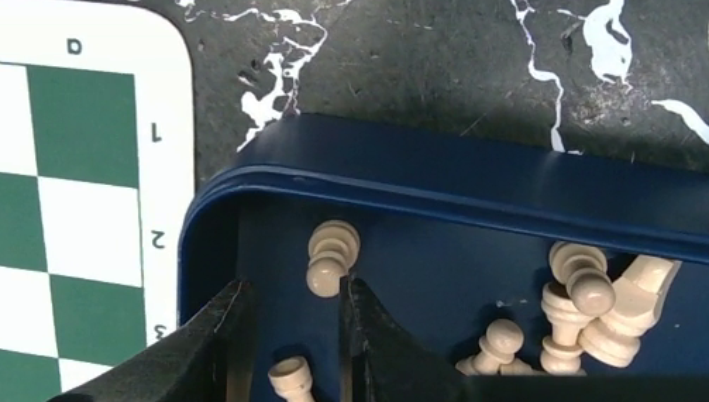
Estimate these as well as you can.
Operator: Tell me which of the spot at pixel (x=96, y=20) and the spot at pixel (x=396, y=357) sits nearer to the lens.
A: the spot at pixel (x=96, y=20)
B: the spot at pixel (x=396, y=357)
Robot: B
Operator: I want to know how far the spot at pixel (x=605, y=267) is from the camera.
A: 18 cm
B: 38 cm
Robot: A
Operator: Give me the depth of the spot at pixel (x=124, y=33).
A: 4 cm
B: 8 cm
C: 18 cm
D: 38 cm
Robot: C
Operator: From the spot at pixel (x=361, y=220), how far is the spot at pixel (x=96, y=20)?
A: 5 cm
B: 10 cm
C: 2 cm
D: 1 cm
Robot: B
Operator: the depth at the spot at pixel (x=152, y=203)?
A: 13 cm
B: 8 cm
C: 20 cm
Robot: C
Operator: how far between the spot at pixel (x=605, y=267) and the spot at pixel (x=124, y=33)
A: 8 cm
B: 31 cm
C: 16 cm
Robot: C
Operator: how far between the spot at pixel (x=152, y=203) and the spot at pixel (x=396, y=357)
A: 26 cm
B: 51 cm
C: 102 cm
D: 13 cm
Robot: D
